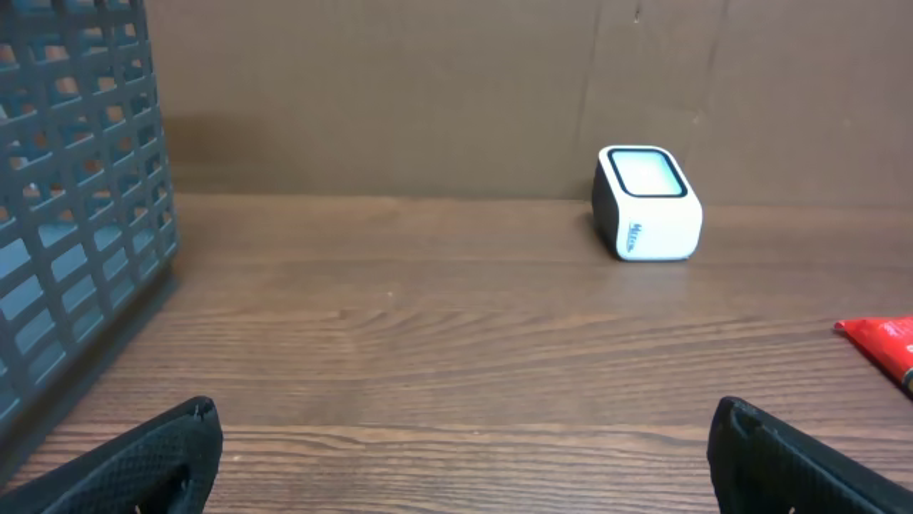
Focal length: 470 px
Operator: The red packet, relative to the gripper: left side or right side?
Robot: right
Operator: How far is the red packet in front of your fingers, counting only the gripper's forward direction (inches)?
Robot: 8.8
